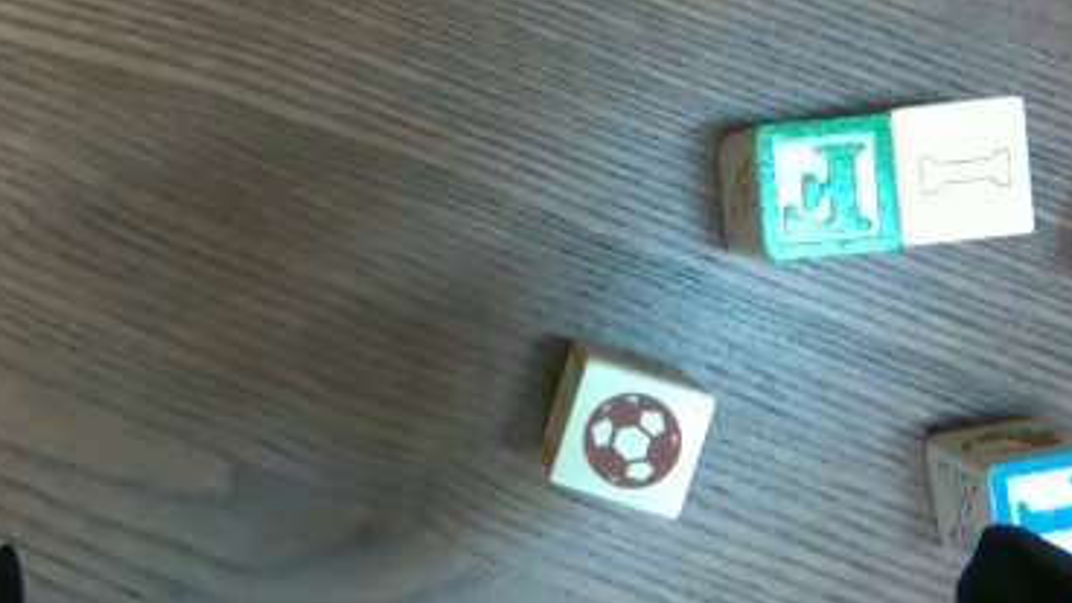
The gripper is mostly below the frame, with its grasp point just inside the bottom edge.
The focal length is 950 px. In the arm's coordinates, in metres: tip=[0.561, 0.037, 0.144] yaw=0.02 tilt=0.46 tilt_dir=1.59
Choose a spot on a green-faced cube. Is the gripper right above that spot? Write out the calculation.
Green-faced cube: pixel (808, 170)
Where the gripper would land: (445, 375)
Gap right in the picture ≈ 0.079 m
Gap up in the picture ≈ 0.051 m
Picture right, in the arm's axes = (cos(yaw), sin(yaw)) = (cos(0.02), sin(0.02)) = (1.000, 0.020)
Picture up, in the arm's axes = (-sin(yaw), cos(yaw)) = (-0.020, 1.000)
Move = gap right × picture right + gap up × picture up = 0.079 × (1.000, 0.020) + 0.051 × (-0.020, 1.000) = (0.078, 0.053) m
Target = tip + move = (0.561, 0.037) + (0.078, 0.053) = (0.639, 0.090) m
Length of the move = √(0.078² + 0.053²) = 0.094 m
Lined up (within 0.02 m)? 0.094 ≥ 0.02, so no
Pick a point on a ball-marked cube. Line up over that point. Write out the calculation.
Ball-marked cube: pixel (627, 429)
Where the gripper would land: (445, 375)
Gap right in the picture ≈ 0.040 m
Gap up in the picture ≈ -0.007 m
Picture right, in the arm's axes = (cos(yaw), sin(yaw)) = (cos(0.02), sin(0.02)) = (1.000, 0.020)
Picture up, in the arm's axes = (-sin(yaw), cos(yaw)) = (-0.020, 1.000)
Move = gap right × picture right + gap up × picture up = 0.040 × (1.000, 0.020) + (-0.007) × (-0.020, 1.000) = (0.040, -0.006) m
Target = tip + move = (0.561, 0.037) + (0.040, -0.006) = (0.601, 0.031) m
Length of the move = √(0.040² + (-0.006)²) = 0.040 m
Lined up before the move (within 0.02 m)? 0.040 ≥ 0.02, so no
